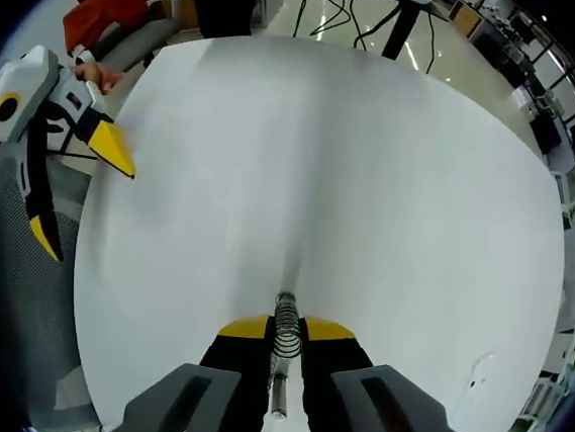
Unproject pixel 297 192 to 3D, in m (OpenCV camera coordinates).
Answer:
(0.009, -0.021, 0.195)

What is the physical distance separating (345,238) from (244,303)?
10.7cm

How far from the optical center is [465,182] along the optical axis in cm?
21.0

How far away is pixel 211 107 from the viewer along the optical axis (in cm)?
21.4

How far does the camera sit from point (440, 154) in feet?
0.706

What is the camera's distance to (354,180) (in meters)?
0.200

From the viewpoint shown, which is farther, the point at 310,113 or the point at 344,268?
the point at 310,113

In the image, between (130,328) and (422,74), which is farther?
(422,74)

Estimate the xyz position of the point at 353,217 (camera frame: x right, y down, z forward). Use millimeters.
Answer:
(61, 1, 192)

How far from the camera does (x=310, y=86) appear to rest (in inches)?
8.85

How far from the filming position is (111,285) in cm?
16.7

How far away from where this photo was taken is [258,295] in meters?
0.175

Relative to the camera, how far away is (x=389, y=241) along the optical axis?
18.9cm

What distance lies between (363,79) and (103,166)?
0.361 m

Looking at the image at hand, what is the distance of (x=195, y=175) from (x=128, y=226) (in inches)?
3.66

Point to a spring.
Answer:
[286, 333]

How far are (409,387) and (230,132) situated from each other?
23.8 centimetres

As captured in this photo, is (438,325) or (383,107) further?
(383,107)
